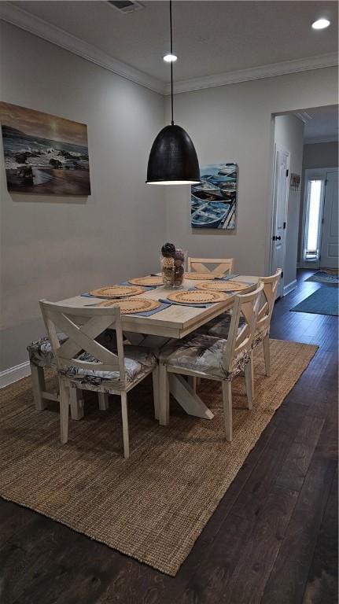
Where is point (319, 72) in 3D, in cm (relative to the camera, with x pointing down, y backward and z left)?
(-223, -375, -146)

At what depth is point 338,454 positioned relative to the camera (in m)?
2.13

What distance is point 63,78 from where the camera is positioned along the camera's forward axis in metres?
3.22

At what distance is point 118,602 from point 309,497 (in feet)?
3.19

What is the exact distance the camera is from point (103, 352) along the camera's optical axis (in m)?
1.97

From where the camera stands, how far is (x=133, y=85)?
409cm

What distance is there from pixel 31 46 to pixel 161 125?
1.98 meters

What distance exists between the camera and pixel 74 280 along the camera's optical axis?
11.6 feet

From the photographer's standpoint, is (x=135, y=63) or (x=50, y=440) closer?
(x=50, y=440)

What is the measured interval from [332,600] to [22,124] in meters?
3.28

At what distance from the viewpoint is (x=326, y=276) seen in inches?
309

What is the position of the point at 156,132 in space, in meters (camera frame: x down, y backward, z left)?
(-2.01, -4.56, 0.16)

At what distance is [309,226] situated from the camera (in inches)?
354

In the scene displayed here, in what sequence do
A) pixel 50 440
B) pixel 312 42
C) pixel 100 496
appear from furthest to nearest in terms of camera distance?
pixel 312 42
pixel 50 440
pixel 100 496

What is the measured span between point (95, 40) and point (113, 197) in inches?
52.3

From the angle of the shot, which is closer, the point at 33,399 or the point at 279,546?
the point at 279,546

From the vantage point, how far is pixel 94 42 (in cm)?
333

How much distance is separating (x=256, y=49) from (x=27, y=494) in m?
3.89

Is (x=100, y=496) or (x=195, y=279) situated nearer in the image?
(x=100, y=496)

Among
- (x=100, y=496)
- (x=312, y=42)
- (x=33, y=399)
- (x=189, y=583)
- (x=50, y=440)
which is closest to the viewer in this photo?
(x=189, y=583)

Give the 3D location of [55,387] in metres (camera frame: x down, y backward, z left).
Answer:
(0.66, -2.97, 0.88)

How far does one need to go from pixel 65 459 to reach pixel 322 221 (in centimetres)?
829

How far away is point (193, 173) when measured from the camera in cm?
250
